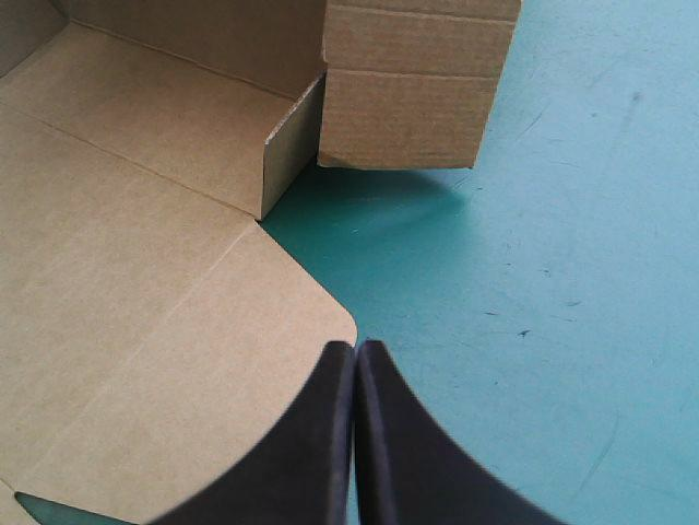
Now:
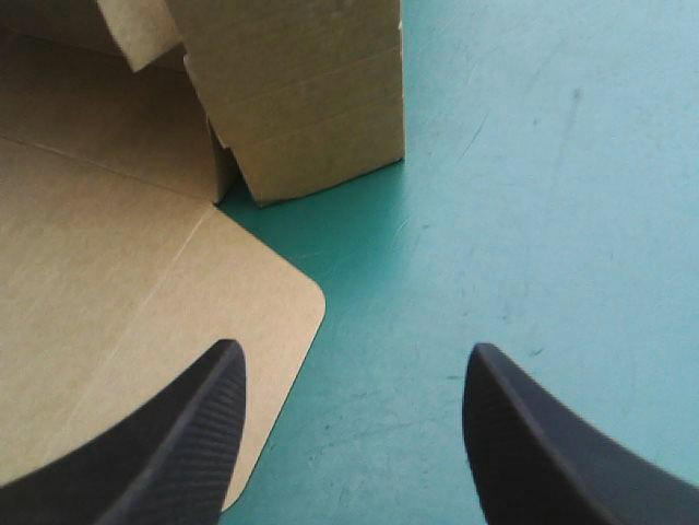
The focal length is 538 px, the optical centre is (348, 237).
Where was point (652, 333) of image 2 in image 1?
[689, 302]
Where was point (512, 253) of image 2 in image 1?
[560, 219]
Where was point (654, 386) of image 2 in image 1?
[687, 347]
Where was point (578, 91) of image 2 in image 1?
[637, 94]
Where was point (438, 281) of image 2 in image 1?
[486, 234]
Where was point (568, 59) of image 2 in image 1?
[631, 67]
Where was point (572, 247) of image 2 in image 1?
[618, 221]
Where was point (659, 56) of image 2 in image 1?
out of view
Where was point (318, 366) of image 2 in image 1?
[365, 289]
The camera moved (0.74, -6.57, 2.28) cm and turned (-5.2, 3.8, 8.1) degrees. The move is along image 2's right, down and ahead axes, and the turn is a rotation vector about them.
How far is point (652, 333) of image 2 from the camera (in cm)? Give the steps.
Match in image 1: (689, 302)
Lens distortion: small
Without the rotation = (689, 302) rotated by (5.2, -3.8, -8.1) degrees = (642, 207)
Disparity in y = 207 - 333 = -126 px
Pixels from centre = 207 - 237 = -30 px
Depth = (focal length * move down - pixels from centre * move ahead) / disparity = (538 * (-6.57) - (-30) * 2.28) / (-126) = (-3534.66 - (-68.4)) / (-126) = -3466.26 / (-126) = 27.5 cm
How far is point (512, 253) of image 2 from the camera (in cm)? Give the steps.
Match in image 1: (560, 219)
Lens distortion: small
Without the rotation = (560, 219) rotated by (5.2, -3.8, -8.1) degrees = (514, 144)
Disparity in y = 144 - 253 = -109 px
Pixels from centre = 144 - 237 = -93 px
Depth = (focal length * move down - pixels from centre * move ahead) / disparity = (538 * (-6.57) - (-93) * 2.28) / (-109) = (-3534.66 - (-212.04)) / (-109) = -3322.62 / (-109) = 30.5 cm
